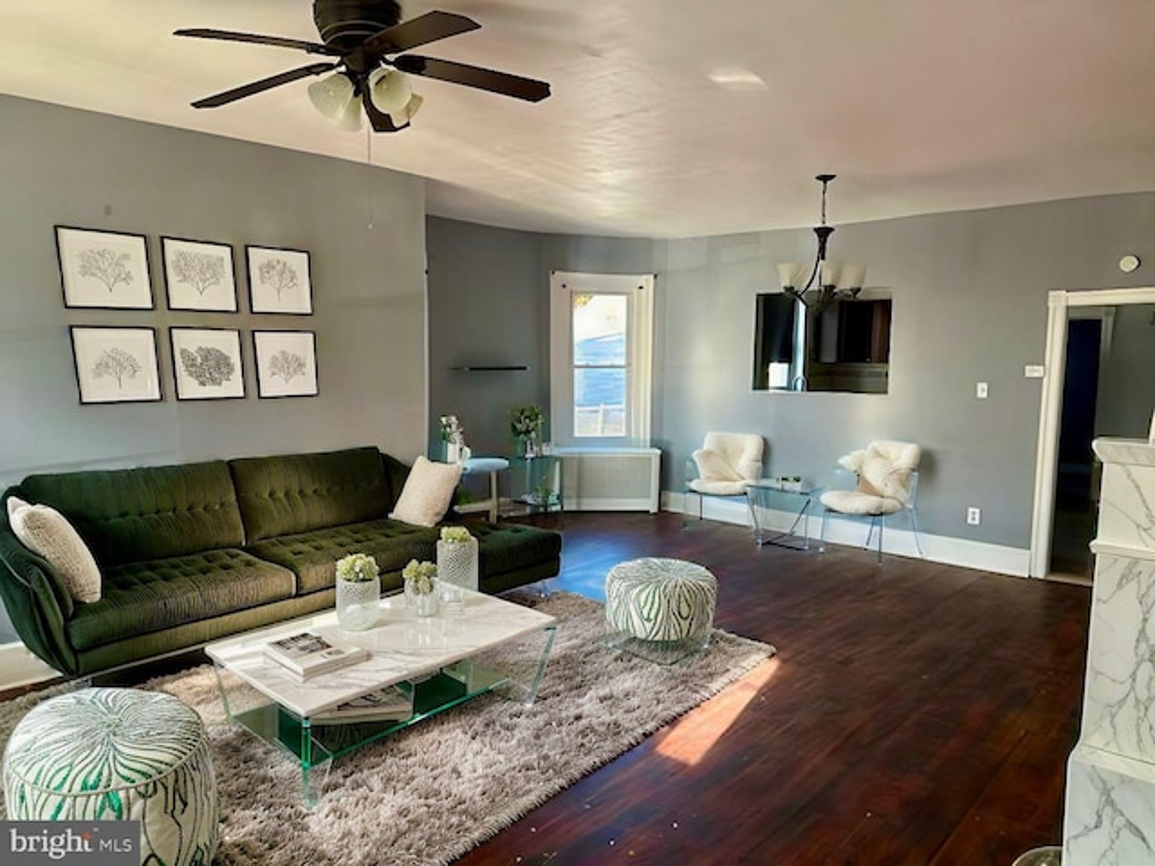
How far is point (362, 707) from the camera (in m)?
2.668
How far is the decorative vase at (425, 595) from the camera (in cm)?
300.4
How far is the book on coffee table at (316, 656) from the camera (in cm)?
259.6
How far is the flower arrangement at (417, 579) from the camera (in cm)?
299.6
